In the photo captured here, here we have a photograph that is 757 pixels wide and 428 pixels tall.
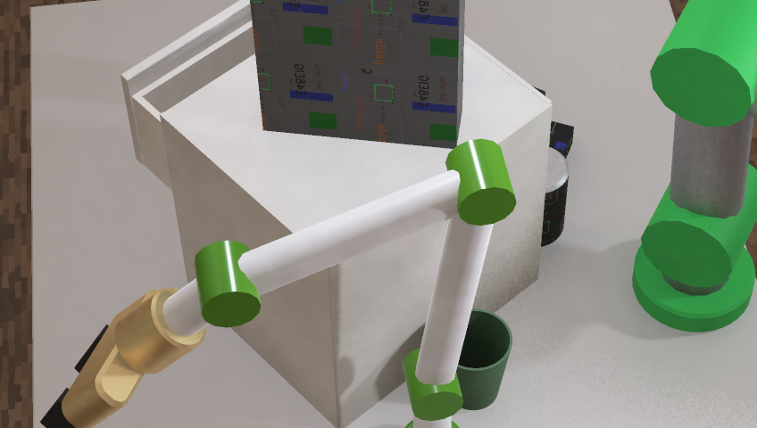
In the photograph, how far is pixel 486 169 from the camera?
1.649 meters

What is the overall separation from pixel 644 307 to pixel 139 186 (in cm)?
63.2

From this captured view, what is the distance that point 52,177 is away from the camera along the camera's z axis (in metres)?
2.292

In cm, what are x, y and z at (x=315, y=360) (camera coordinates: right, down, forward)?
(-6.8, 15.8, 199.0)

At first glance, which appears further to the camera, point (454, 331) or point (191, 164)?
point (191, 164)

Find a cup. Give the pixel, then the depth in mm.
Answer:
[483, 352], 2077 mm

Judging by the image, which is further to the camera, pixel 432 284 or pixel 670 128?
pixel 670 128

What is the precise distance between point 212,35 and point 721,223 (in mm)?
594

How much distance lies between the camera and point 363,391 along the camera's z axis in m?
2.036

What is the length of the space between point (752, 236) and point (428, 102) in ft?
4.468

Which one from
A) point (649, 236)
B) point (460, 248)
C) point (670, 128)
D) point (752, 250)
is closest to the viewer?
point (460, 248)

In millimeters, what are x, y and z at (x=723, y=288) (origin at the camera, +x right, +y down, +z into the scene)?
(395, 85, 2124)

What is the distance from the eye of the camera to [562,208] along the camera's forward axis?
2174 millimetres

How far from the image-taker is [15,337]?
2.983 m

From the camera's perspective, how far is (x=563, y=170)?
214.1cm

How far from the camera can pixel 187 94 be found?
2.062m

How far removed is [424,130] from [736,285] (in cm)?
46.6

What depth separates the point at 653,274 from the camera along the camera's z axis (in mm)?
2139
